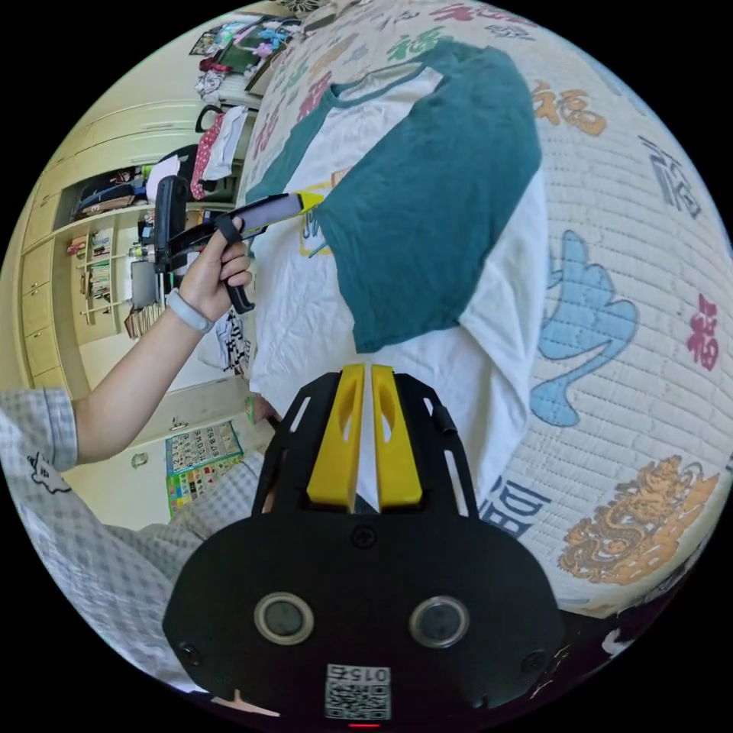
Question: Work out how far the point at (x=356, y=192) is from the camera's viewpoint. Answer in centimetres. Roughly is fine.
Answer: 18 cm

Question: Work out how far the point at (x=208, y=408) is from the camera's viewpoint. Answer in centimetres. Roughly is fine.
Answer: 191 cm

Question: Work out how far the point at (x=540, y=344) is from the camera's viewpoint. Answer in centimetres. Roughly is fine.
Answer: 11 cm

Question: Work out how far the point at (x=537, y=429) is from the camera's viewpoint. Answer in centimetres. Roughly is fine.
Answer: 12 cm

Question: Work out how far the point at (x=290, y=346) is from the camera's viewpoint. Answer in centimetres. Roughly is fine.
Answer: 36 cm

